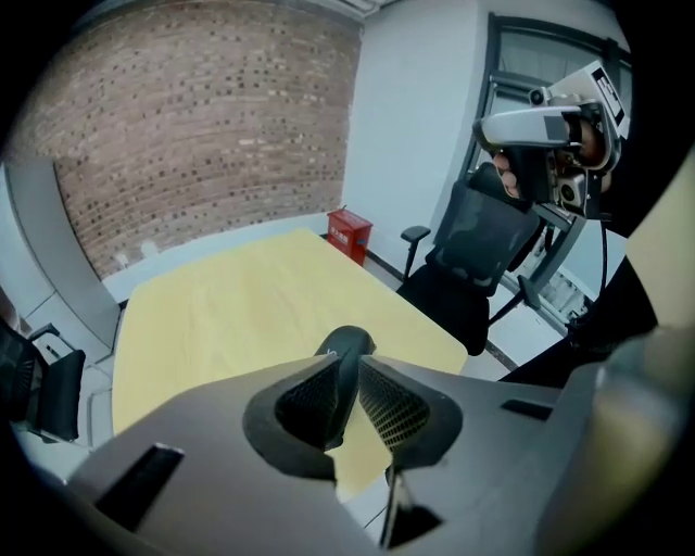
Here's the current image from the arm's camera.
Is the camera more than 210 cm away from pixel <267, 186>? Answer: No.
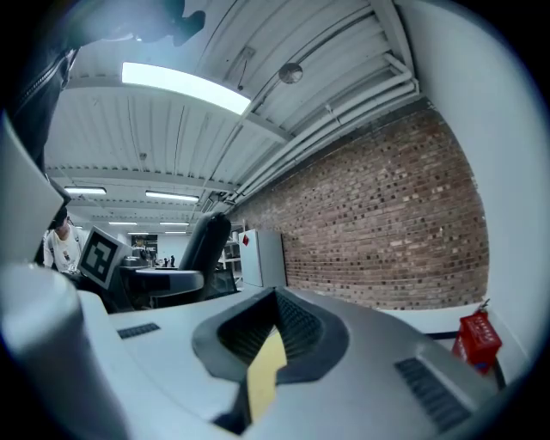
Is the camera more than 4 cm away from pixel <283, 308>? Answer: Yes.
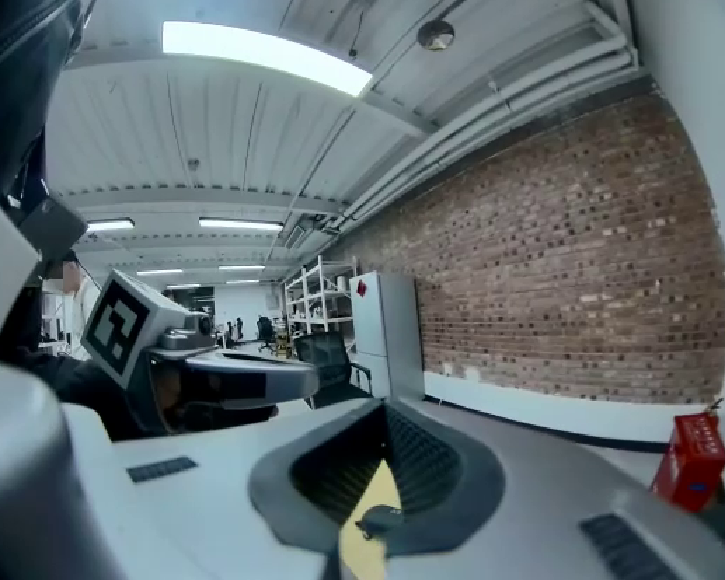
Is the camera more than 40 cm away from pixel <557, 245>? Answer: Yes.
